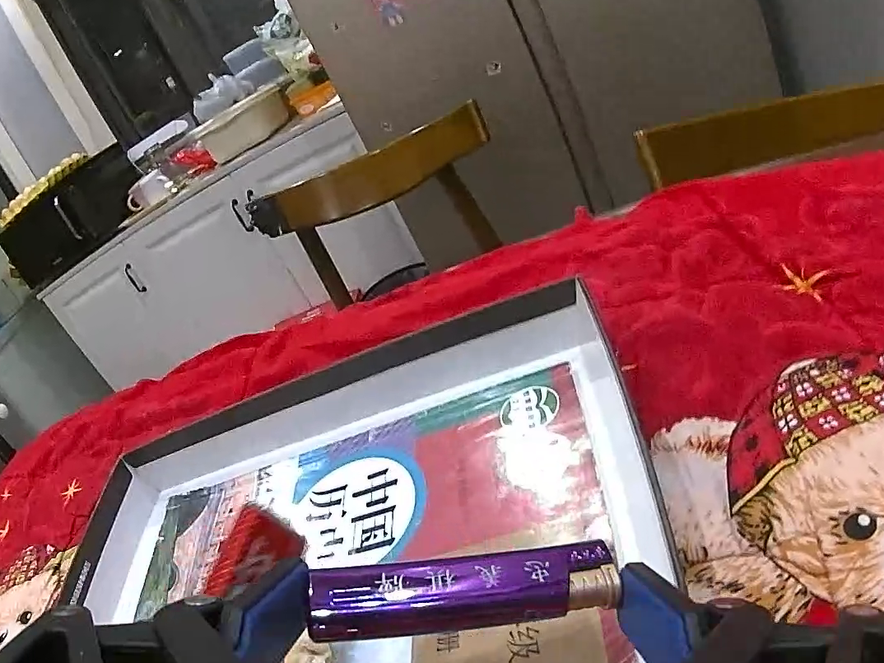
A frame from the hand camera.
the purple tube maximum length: 6.0 cm.
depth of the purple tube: 14.0 cm.
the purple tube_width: 1.7 cm.
